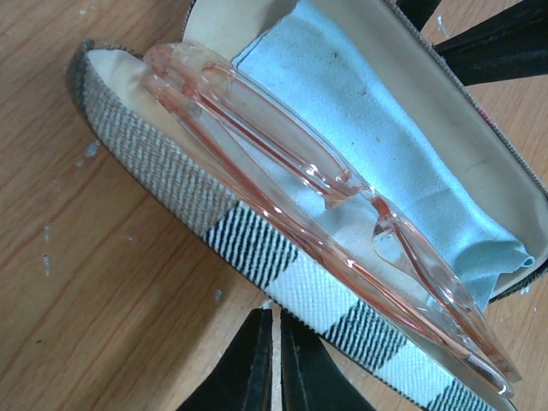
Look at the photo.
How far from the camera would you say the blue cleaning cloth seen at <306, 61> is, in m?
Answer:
Approximately 0.110 m
